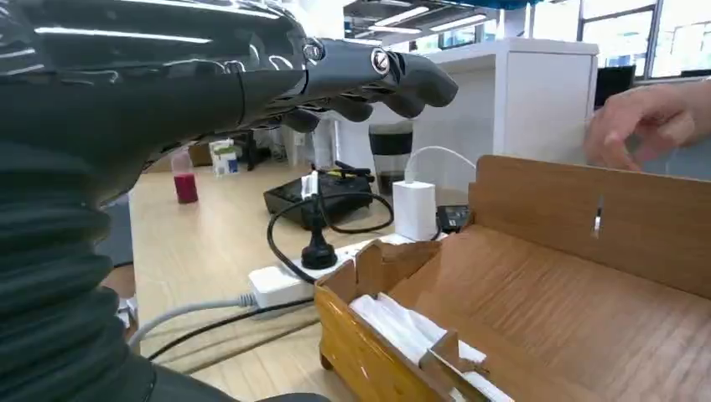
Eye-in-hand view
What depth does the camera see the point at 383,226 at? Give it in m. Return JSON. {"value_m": 0.546}
